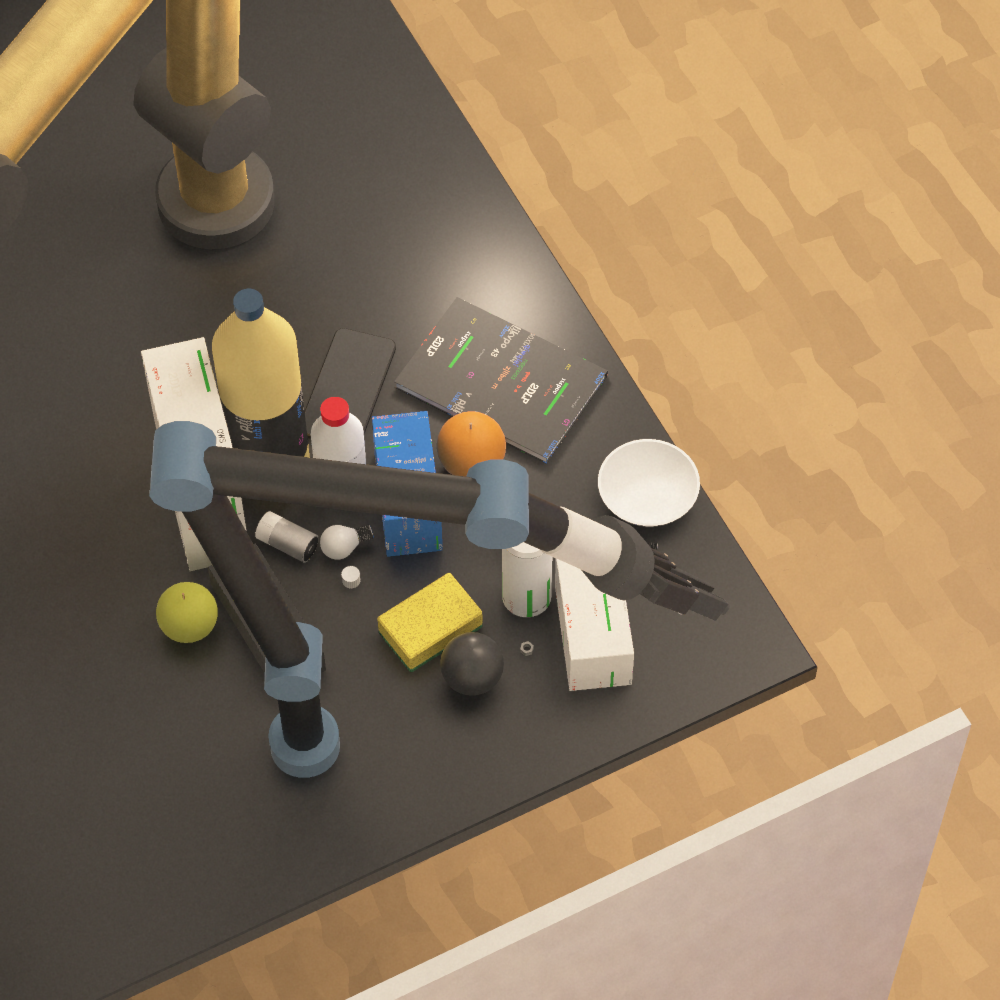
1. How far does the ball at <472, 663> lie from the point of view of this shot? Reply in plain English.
2.94 metres.
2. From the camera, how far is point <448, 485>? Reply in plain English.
I'd say 2.49 metres.
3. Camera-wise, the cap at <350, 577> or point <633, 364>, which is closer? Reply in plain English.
The nearer one is the cap at <350, 577>.
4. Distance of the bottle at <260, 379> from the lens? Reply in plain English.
I'd estimate 2.93 metres.
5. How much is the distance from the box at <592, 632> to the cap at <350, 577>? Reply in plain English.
About 0.28 metres, straight-line.
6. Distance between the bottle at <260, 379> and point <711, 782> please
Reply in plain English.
approx 1.16 metres
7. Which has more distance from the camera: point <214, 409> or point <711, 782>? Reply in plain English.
Point <711, 782>, by depth.
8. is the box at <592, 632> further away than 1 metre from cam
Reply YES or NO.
YES
